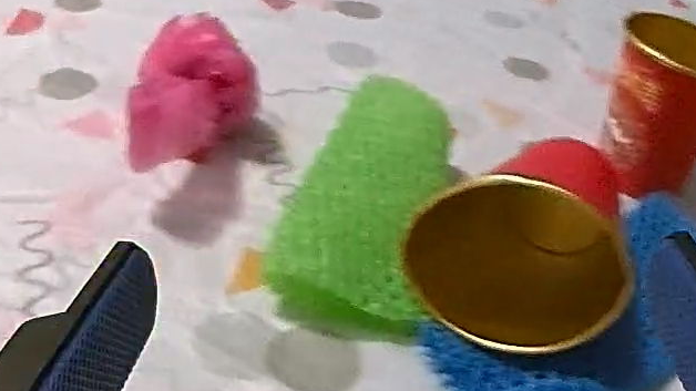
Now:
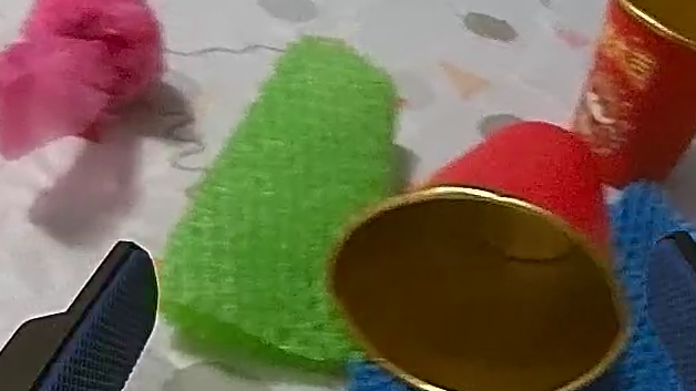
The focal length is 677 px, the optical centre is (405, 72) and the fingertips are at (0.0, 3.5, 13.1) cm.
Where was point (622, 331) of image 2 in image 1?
[627, 285]
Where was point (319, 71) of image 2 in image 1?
[387, 103]
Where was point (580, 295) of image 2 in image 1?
[597, 262]
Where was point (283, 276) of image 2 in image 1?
[365, 257]
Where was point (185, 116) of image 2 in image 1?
[274, 144]
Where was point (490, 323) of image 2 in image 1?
[528, 293]
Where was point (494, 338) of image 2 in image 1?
[530, 298]
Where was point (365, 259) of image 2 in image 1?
[427, 240]
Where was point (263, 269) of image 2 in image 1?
[350, 251]
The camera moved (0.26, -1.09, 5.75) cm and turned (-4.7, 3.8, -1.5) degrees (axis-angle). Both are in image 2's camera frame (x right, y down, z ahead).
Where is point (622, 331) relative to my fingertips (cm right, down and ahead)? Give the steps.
Match in image 1: (627, 285)
Lens distortion: noticeable, but triangulation still works here
Without the rotation = (627, 285) rotated by (4.7, -3.8, 1.5) degrees = (569, 227)
Shift in y = 227 - 331 = -104 px
Pixels from centre = 227 - 72 = 155 px
Depth = (focal length * move down - pixels from centre * move ahead) / shift = (677 * (-1.09) - 155 * 5.75) / (-104) = (-737.93 - 891.25) / (-104) = -1629.18 / (-104) = 15.7 cm
Right of the camera ~ 5.5 cm
Down from the camera ~ 6.6 cm
From the fingertips = (right, down, depth) - fingertips = (5.5, 6.6, 15.7) - (0.0, 3.5, 13.1) = (5.5, 3.1, 2.6) cm
Would the fingertips close on that exact spot? no
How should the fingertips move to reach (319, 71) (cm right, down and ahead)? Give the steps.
Match in image 1: (387, 103)
Lens distortion: small
Without the rotation = (387, 103) rotated by (4.7, -3.8, 1.5) degrees = (342, 46)
Shift in y = 46 - 71 = -25 px
Pixels from centre = 46 - 72 = -26 px
Depth = (focal length * move down - pixels from centre * move ahead) / shift = (677 * (-1.09) - (-26) * 5.75) / (-25) = (-737.93 - (-149.5)) / (-25) = -588.43 / (-25) = 23.5 cm
Right of the camera = (x - centre x) * depth / focal length = (319 - 405) * 23.5 / 677 = -3.0 cm
Down from the camera = (y - centre y) * depth / focal length = (71 - 72) * 23.5 / 677 = 0.0 cm
From the fingertips = (right, down, depth) - fingertips = (-3.0, 0.0, 23.5) - (0.0, 3.5, 13.1) = (-3.0, -3.5, 10.4) cm
Would the fingertips close on that exact spot? no
